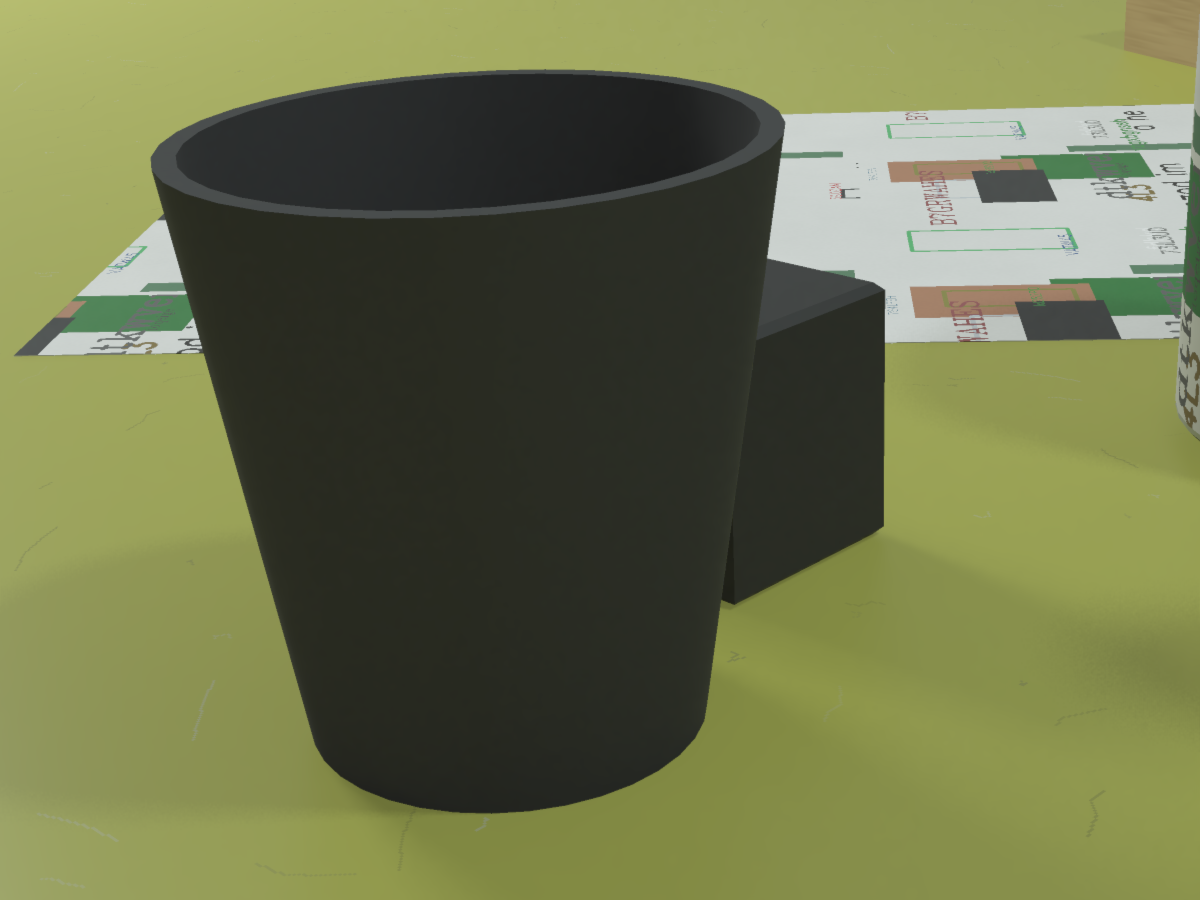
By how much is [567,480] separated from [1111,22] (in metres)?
0.545

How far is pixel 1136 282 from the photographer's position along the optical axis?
1.452 feet

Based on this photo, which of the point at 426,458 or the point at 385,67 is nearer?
the point at 426,458

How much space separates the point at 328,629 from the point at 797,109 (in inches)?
15.67

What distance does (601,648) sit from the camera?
246 millimetres

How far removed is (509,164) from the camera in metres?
0.286

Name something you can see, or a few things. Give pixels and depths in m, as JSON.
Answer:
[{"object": "cup", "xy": [486, 407], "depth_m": 0.226}]

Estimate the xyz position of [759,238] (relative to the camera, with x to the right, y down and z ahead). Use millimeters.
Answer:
(19, -25, 241)

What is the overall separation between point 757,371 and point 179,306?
0.202m

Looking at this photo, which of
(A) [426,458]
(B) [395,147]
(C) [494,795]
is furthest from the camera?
(B) [395,147]

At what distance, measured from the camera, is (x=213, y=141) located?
0.261 meters

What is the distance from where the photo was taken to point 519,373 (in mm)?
225

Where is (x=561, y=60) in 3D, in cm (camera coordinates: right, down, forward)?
(-1.3, -13.4, 70.3)

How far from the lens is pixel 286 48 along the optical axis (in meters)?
0.748

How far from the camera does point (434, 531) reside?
0.770 feet

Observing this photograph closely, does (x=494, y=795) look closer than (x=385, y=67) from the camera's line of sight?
Yes

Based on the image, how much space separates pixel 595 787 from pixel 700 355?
0.191 feet

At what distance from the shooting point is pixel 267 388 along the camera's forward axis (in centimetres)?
23.4
